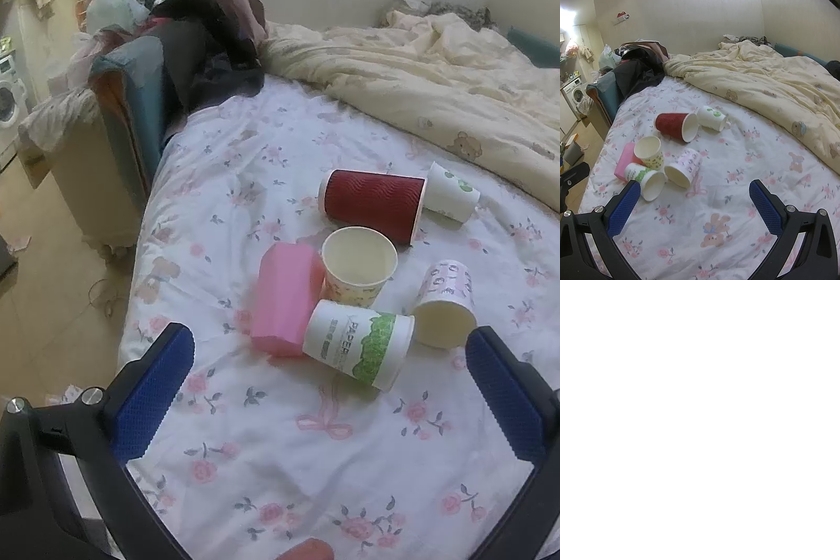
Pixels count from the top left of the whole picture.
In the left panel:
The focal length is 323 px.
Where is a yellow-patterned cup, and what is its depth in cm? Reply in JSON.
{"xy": [359, 265], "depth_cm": 29.3}
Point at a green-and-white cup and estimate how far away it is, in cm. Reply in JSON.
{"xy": [358, 343], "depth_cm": 24.3}
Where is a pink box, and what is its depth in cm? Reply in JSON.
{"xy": [282, 299], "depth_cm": 27.6}
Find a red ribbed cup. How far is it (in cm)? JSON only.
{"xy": [371, 202], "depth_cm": 38.0}
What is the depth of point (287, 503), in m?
0.185
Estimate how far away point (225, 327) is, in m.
0.302
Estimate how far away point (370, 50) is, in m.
0.806
